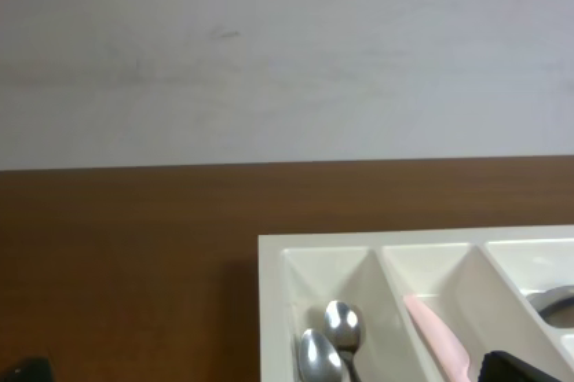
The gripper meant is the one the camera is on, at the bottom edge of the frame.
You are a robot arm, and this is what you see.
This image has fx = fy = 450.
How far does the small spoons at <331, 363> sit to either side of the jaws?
Right: 1.6 inches.

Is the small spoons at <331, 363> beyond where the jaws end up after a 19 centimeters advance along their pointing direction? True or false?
False.

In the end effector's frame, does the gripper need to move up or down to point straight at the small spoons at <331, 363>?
Down.

